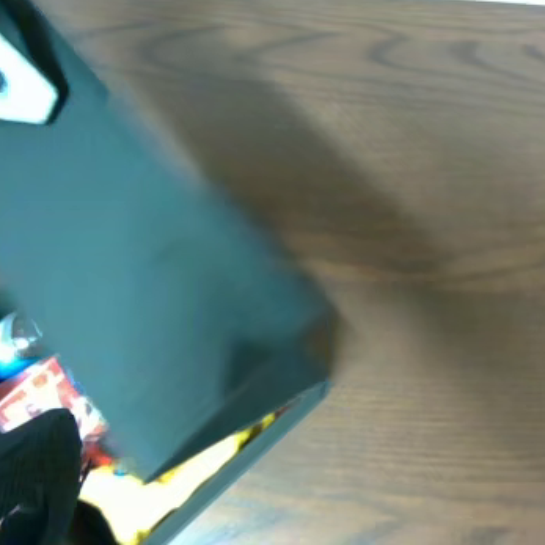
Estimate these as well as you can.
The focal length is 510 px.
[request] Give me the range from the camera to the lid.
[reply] 15.9 centimeters.
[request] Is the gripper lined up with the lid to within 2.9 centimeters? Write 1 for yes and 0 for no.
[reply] 0
